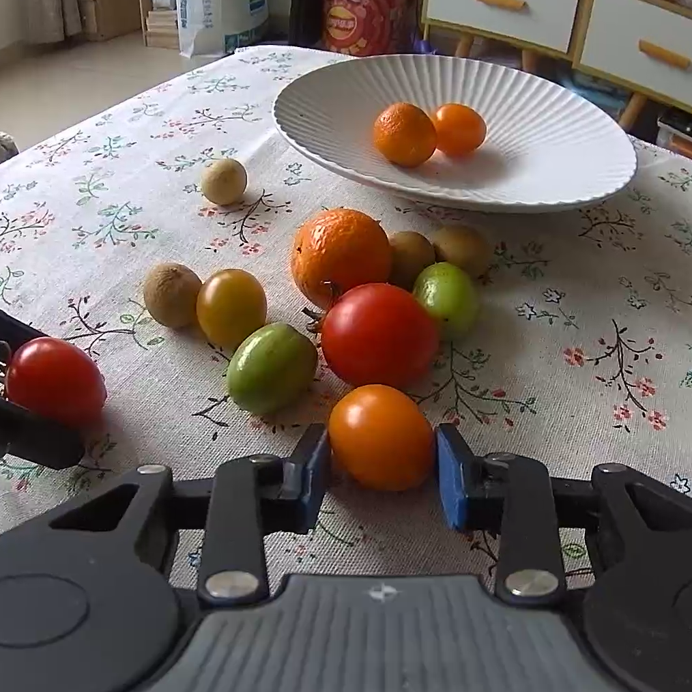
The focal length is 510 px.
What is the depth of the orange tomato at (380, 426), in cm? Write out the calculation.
Real size ≈ 3.0 cm
Edge pixels: (378, 491), (382, 384)
Apparent size = √((382 - 378)² + (491 - 384)²) = 107 px
Distance from the camera = focal length · real size / apparent size = 510 · 3.0 / 107 = 14.3 cm
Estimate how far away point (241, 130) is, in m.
0.33
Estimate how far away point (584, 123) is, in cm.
29.3
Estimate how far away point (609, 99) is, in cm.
105.1
